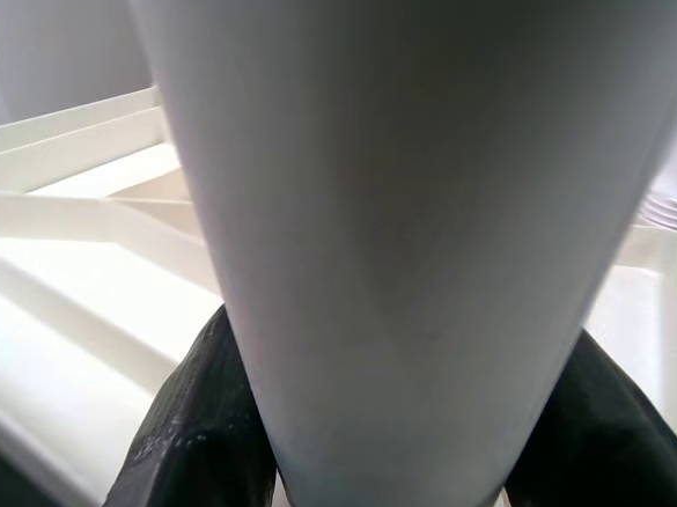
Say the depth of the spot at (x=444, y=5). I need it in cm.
The z-distance from the camera to the spot at (x=444, y=5) is 3.9 cm.
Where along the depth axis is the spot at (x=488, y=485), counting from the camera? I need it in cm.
From the lens, the spot at (x=488, y=485) is about 6.3 cm away.
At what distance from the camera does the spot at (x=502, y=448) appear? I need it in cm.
The spot at (x=502, y=448) appears at a camera distance of 6.0 cm.
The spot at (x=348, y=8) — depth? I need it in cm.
From the viewpoint of this photo, the spot at (x=348, y=8) is 3.9 cm away.
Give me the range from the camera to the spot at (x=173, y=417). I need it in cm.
Judging by eye, the spot at (x=173, y=417) is 5.9 cm from the camera.
